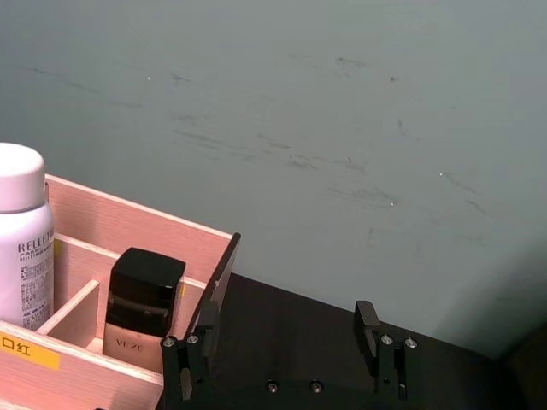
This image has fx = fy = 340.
Point <326, 20> is at a depth of 33 cm.
Given the black-capped bottle seen at <143, 301> and point <504, 135>, the farther one from the lens is point <504, 135>.
The distance from the camera to point <144, 300> is 19 cm.
The estimated depth of point <523, 153> from the camera is 36 cm.
The estimated depth of point <258, 51> from the camera is 35 cm.
Point <323, 162> appears at a camera distance of 39 cm.
